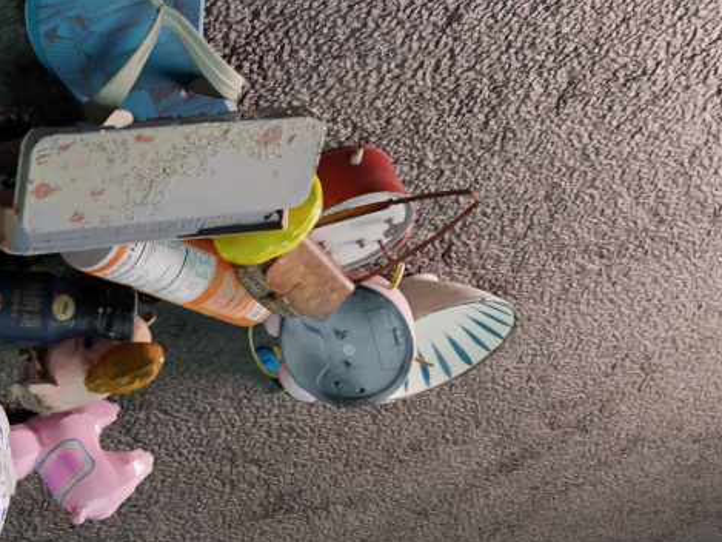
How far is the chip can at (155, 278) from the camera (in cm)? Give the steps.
Opposite edges: (63, 252), (261, 321)
Actual size across the view: about 16.4 cm
Size in pixels = sqrt((261 - 63)^2 + (321 - 252)^2) = 210 px
Focal length: about 1410 px
Distance from the camera = focal length * actual size / size in pixels = 1410 * 16.4 / 210 = 110.1 cm
